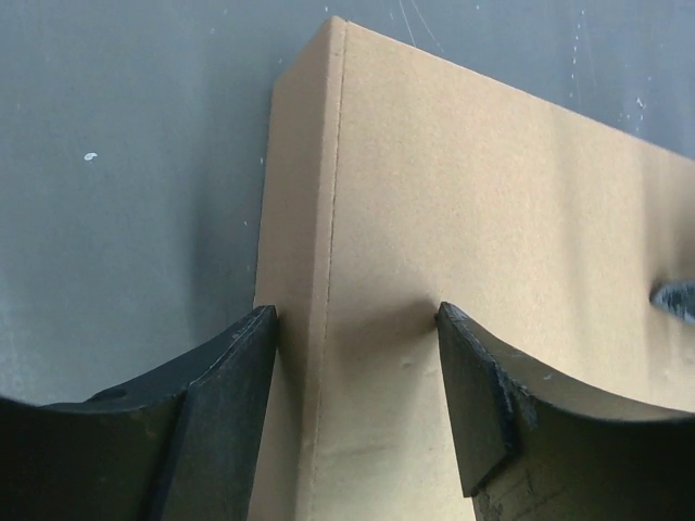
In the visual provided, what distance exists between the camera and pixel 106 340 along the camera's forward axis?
152 millimetres

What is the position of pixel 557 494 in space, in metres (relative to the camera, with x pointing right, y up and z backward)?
(0.031, -0.035, -0.063)

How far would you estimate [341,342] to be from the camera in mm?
131

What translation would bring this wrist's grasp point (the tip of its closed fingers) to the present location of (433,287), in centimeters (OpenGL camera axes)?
(2.7, 1.0, 0.0)

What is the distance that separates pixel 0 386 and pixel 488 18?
0.29 m

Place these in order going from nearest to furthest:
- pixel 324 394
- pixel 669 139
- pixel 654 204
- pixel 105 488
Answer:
pixel 105 488 → pixel 324 394 → pixel 654 204 → pixel 669 139

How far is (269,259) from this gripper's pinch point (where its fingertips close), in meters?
0.04

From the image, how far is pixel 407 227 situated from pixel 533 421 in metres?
0.09

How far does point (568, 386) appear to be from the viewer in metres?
0.08

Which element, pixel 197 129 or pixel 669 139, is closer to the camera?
pixel 197 129

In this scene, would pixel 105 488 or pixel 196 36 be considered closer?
pixel 105 488

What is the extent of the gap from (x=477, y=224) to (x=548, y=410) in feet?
0.35

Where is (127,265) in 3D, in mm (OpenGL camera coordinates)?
(-83, -2, -156)

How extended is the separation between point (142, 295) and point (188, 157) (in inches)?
2.20

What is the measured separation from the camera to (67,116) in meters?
0.15

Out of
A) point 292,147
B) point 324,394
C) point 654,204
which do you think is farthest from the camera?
point 654,204

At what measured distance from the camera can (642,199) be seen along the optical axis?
0.698 ft

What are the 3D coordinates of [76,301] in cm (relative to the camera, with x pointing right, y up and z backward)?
(-9.7, -1.4, -14.8)

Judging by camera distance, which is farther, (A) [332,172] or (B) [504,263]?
(B) [504,263]

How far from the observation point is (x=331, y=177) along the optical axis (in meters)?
0.13

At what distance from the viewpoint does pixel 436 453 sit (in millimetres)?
146

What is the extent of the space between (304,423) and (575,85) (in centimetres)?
28.4

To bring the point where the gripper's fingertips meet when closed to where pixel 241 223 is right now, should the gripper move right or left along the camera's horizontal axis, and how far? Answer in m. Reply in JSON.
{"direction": "left", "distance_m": 0.047}

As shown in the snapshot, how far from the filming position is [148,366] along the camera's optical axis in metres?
0.16

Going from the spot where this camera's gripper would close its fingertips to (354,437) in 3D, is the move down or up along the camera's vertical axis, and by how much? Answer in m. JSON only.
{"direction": "down", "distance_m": 0.036}

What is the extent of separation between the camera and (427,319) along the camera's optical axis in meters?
0.15

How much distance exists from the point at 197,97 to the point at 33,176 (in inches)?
2.53
